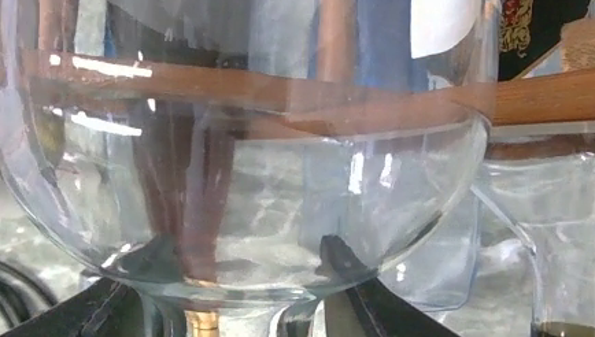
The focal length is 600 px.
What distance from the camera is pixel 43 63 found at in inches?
3.46

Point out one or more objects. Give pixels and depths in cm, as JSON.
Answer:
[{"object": "wine bottle", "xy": [225, 123], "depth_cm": 8.5}]

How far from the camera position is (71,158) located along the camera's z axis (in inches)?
3.53

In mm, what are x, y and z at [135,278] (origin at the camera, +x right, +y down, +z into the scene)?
(-27, 18, 97)

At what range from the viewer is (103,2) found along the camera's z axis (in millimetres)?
83

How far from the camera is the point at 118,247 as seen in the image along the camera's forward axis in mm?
94

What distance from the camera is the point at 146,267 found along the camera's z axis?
0.095m

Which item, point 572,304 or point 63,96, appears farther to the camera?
point 572,304

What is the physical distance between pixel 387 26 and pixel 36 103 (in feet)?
0.179

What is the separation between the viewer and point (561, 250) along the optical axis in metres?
0.171

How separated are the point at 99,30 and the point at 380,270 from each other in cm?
6.2

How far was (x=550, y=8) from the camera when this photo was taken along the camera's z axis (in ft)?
0.499

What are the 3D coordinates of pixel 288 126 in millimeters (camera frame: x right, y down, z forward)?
(-1, -6, 87)

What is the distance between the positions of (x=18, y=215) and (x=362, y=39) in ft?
1.327

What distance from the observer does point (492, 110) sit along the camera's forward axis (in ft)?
0.368

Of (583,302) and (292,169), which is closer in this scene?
(292,169)

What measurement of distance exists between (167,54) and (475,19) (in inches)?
2.00
